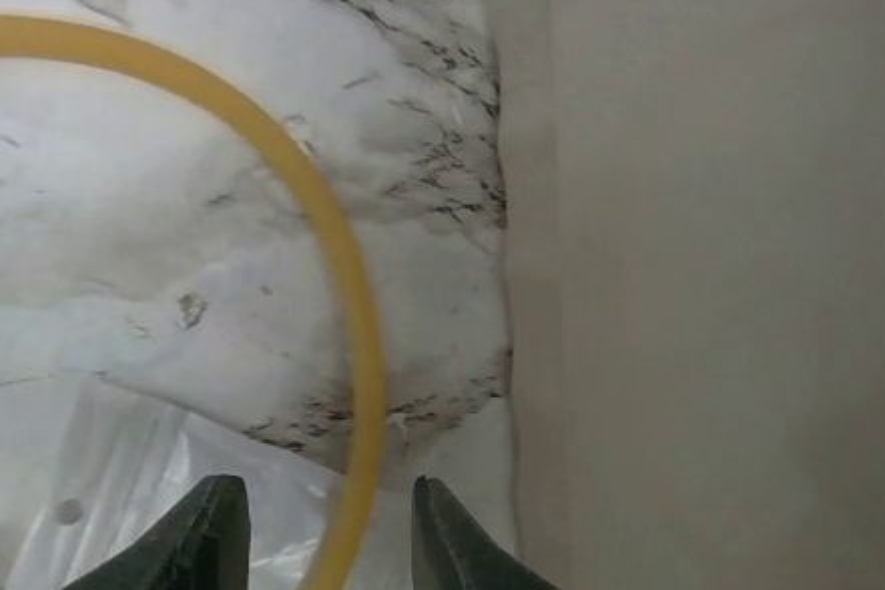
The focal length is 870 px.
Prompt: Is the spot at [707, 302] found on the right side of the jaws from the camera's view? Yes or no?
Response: yes

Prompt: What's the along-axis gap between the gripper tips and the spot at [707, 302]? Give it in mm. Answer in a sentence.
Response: The approach depth from the fingertips to the spot at [707, 302] is about 12 mm.

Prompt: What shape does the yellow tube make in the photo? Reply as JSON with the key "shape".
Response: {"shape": "curved arc"}

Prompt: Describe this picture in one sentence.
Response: A curved yellow tube and a clear plastic bag are on a white surface with dark marbled streaks, next to a plain beige area, with two dark gripper fingers at the bottom.

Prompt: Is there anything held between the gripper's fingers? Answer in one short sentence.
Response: No, the gripper's fingers are open and don't appear to be holding anything.

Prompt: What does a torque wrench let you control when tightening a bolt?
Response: How much turning force is applied

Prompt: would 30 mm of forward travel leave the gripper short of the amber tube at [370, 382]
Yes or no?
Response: yes

